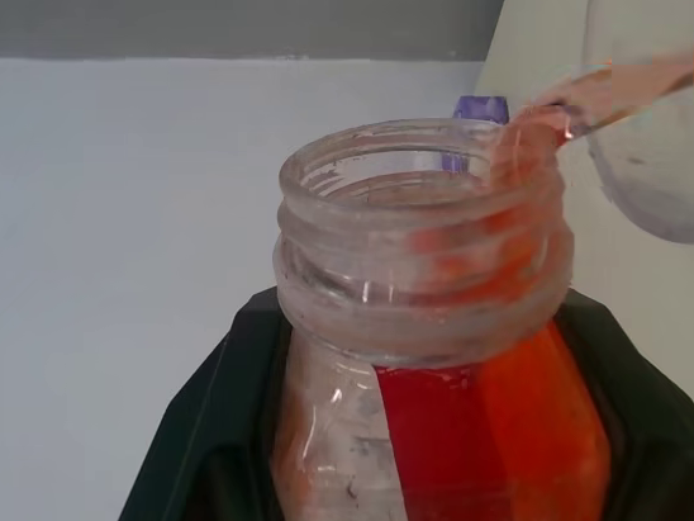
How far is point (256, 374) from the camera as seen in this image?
0.068 meters

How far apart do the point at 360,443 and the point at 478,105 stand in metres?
0.612

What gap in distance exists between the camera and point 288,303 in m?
0.073

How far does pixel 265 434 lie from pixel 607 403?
44 millimetres

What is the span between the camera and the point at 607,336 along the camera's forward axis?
0.070 m

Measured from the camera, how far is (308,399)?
0.068m

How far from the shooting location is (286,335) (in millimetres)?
74

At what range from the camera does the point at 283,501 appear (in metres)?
0.068

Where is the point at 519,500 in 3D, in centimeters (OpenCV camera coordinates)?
(2.1, 2.9, 6.1)

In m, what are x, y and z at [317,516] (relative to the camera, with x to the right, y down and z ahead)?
(-0.004, 0.033, 0.066)

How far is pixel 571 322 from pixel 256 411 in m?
0.046

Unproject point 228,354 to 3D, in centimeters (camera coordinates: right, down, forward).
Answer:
(-1.6, 1.3, 7.1)

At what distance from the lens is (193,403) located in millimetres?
67

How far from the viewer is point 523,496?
0.060 meters

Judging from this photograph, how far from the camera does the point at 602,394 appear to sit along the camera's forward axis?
6.5 centimetres
